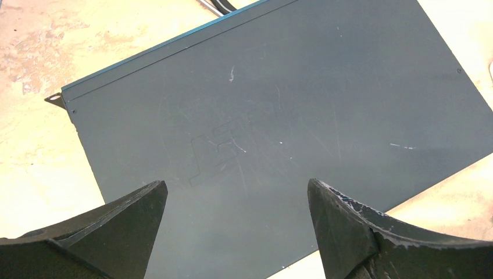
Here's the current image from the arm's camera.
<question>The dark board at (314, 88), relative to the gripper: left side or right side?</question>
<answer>right</answer>
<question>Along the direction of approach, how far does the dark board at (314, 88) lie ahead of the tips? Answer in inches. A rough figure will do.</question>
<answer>6 inches</answer>
